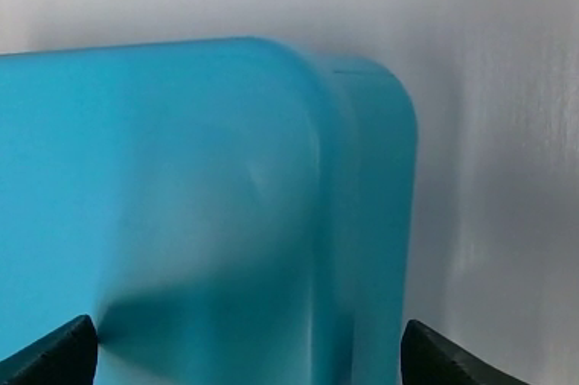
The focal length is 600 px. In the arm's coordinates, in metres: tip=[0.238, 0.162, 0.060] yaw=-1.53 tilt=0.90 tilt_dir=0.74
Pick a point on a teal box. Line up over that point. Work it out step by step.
Teal box: pixel (203, 197)
Where the gripper would land: (247, 337)
Error right in the image ≈ 0.003 m
Error up in the image ≈ 0.037 m
Image right, in the arm's axes = (cos(yaw), sin(yaw)) = (cos(-1.53), sin(-1.53)) = (0.041, -0.999)
Image up, in the arm's axes = (-sin(yaw), cos(yaw)) = (0.999, 0.041)
Move = error right * image right + error up * image up = 0.003 * (0.041, -0.999) + 0.037 * (0.999, 0.041) = (0.037, -0.001) m
Goal = tip + move = (0.238, 0.162) + (0.037, -0.001) = (0.275, 0.161) m
Length of the move = sqrt(0.037^2 + (-0.001)^2) = 0.037 m
Lined up before the move (within 0.02 m)? 0.037 >= 0.02, so no
